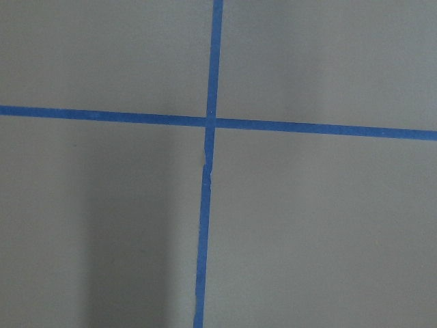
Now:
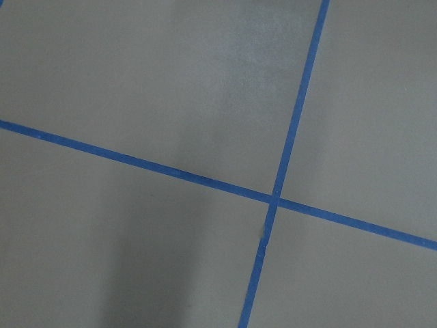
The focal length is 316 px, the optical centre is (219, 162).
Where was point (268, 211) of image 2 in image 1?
[206, 135]
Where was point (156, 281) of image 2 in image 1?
[102, 233]
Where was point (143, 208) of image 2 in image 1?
[69, 161]
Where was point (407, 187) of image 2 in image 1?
[355, 76]
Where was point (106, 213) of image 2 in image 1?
[32, 174]
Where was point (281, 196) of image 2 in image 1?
[217, 116]
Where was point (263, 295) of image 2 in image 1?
[217, 223]
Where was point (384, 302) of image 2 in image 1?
[347, 204]
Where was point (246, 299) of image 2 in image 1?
[200, 231]
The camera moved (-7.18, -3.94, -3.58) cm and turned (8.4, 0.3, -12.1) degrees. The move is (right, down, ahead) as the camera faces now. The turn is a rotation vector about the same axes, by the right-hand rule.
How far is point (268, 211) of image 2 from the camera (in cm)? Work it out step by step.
Match in image 1: (206, 135)
Lens distortion: small
Without the rotation = (206, 135) rotated by (-8.4, -0.3, 12.1) degrees = (205, 179)
Shift in x = 205 − 268 = -63 px
Pixels from centre = 205 − 219 = -14 px
Depth = (focal length × move right − pixels from centre × move ahead) ÷ shift = (316 × (-7.18) − (-14) × (-3.58)) ÷ (-63) = (-2268.88 − 50.12) ÷ (-63) = -2319 ÷ (-63) = 36.8 cm
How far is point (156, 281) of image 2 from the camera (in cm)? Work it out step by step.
Match in image 1: (102, 233)
Lens distortion: small
Without the rotation = (102, 233) rotated by (-8.4, -0.3, 12.1) degrees = (78, 256)
Shift in x = 78 − 156 = -78 px
Pixels from centre = 78 − 219 = -141 px
Depth = (focal length × move right − pixels from centre × move ahead) ÷ shift = (316 × (-7.18) − (-141) × (-3.58)) ÷ (-78) = (-2268.88 − 504.78) ÷ (-78) = -2773.66 ÷ (-78) = 35.6 cm
